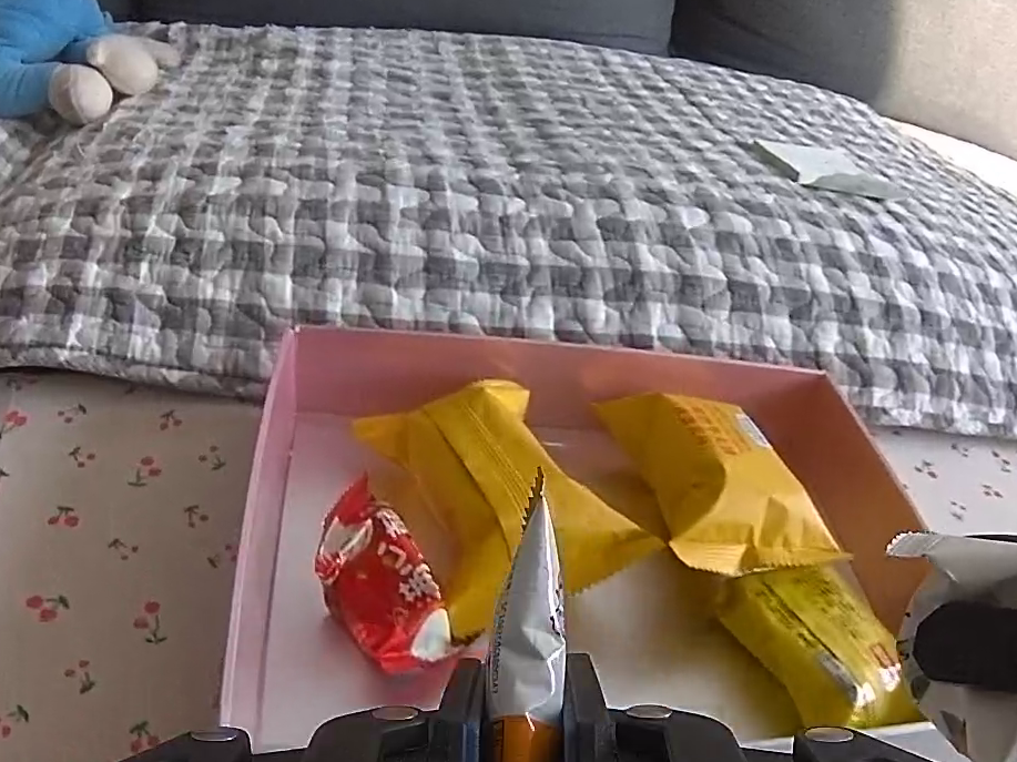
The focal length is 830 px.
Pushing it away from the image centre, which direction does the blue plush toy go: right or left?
left
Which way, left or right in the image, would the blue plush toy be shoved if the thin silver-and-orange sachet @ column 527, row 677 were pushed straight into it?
left
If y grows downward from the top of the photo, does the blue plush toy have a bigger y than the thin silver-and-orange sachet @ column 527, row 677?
no
